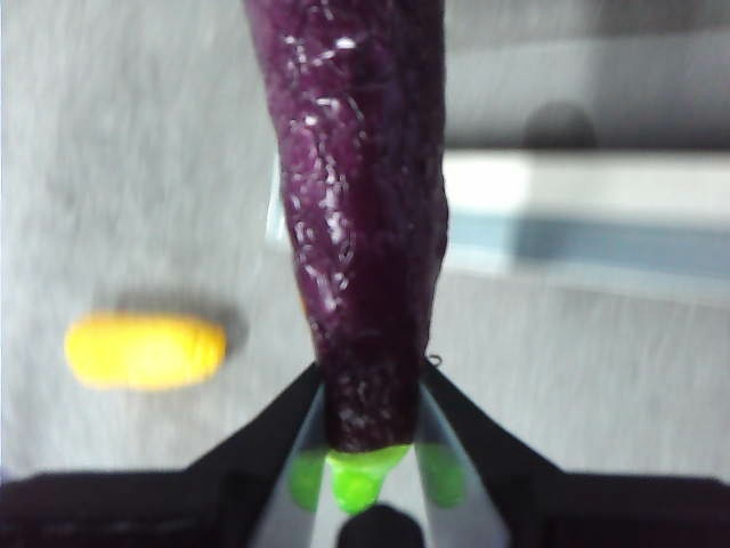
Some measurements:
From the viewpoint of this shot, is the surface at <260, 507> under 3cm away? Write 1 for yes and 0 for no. 0
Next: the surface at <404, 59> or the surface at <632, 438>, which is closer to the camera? the surface at <404, 59>
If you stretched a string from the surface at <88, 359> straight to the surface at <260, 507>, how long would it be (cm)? approximately 31.3cm
